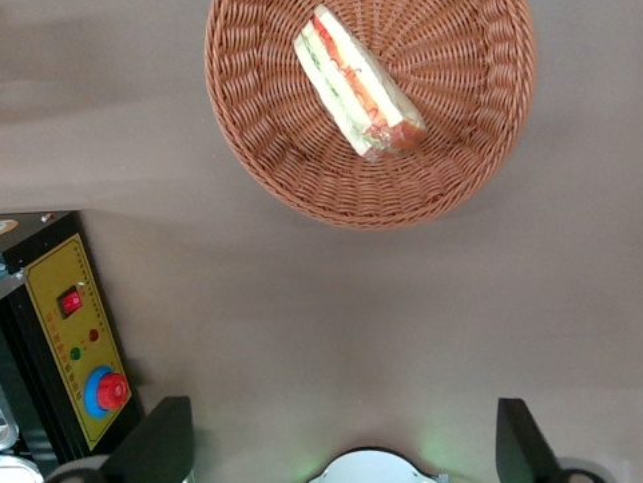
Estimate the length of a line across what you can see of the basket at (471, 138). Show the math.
True size ≈ 29.1 cm
Edges: (205, 70), (534, 70)
Size in the image = 534 - 205 = 329 px
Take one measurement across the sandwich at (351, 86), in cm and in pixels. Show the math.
True size ≈ 5.5 cm
Edges: (326, 107), (378, 65)
Size in the image = √((378 - 326)² + (107 - 65)²) = 67 px
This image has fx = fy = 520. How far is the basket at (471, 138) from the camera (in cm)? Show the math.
Depth = focal length · true size / size in the image = 520 · 29.1 / 329 = 46.0 cm
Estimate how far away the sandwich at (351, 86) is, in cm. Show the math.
Depth = focal length · true size / size in the image = 520 · 5.5 / 67 = 42.7 cm
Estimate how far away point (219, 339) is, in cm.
64.9
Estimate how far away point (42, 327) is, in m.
0.515
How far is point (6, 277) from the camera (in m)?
0.472
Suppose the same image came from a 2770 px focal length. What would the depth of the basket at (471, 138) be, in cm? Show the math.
Depth = focal length · true size / size in the image = 2770 · 29.1 / 329 = 245.0 cm
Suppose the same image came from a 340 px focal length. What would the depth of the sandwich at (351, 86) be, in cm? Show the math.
Depth = focal length · true size / size in the image = 340 · 5.5 / 67 = 27.9 cm
